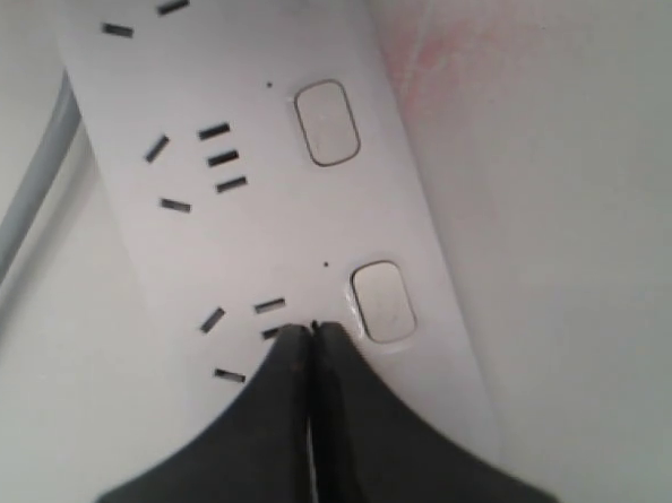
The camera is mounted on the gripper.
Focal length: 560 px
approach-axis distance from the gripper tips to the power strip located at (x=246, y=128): 1.6 cm.
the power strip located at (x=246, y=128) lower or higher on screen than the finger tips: Higher.
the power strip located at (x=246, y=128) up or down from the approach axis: Up.
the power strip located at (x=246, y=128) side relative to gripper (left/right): Left.
